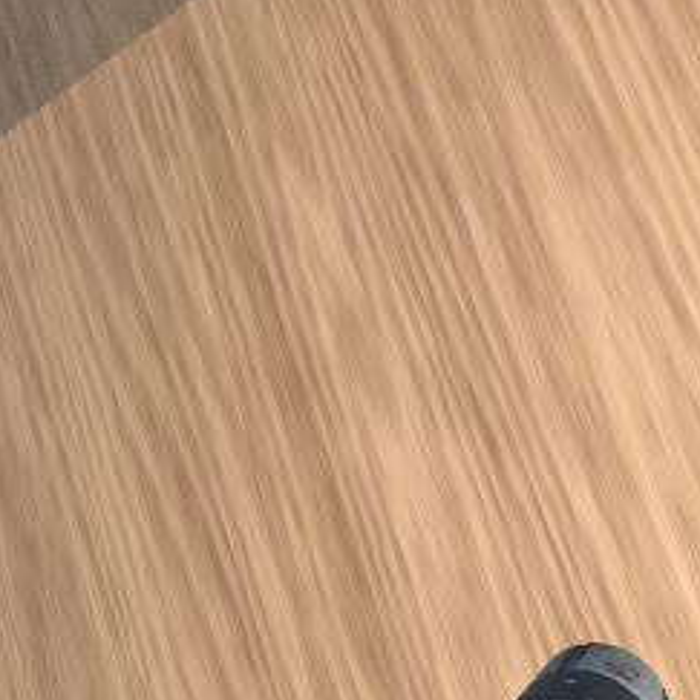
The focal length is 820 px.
camera to point <44, 165> distance pls
(Unit: centimeters)
Judging by eye, point <44, 165> is 48.0 cm from the camera.

Which is the far one, point <119, 560> or point <675, 658>?
Checking point <119, 560> against point <675, 658>, the farther from the camera turns out to be point <119, 560>.

Point <629, 321> closer than 74 cm to the lens?
yes

Between point <7, 119> and point <499, 626>, which is at greater depth?
In this photo, of point <7, 119> and point <499, 626>, the more distant one is point <7, 119>.

Compute the depth of point <551, 12> in camera coordinates. (Unit: centimeters)
The scene depth at point <551, 12> is 36.9 cm.

